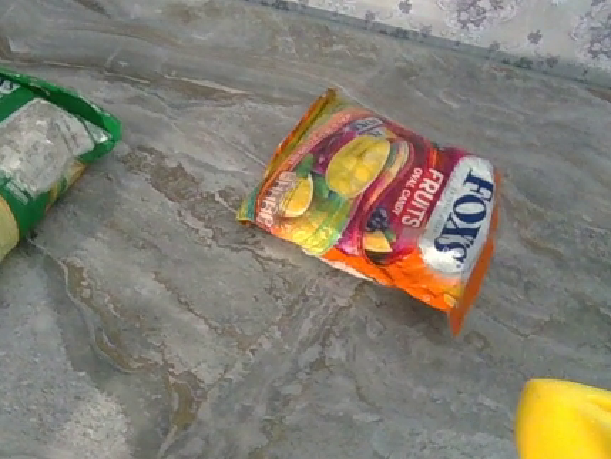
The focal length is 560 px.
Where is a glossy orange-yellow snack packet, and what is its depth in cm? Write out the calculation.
Location: (376, 204)
Endpoints: (347, 273), (420, 135)
Apparent size = √((420 - 347)² + (273 - 135)²) = 156 px
Physical size ≈ 10.5 cm
Distance = focal length × physical size / apparent size = 560 × 10.5 / 156 = 37.7 cm
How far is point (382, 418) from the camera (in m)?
0.303
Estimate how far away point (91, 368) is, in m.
0.306
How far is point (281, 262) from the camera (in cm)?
35.4
